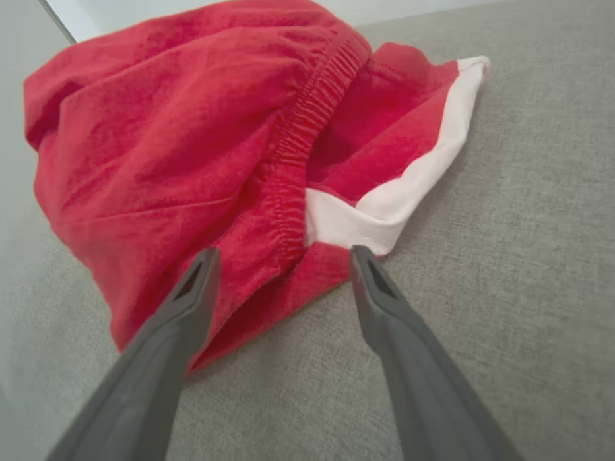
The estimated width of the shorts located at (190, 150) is 187mm.
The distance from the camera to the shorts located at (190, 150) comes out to 120mm.
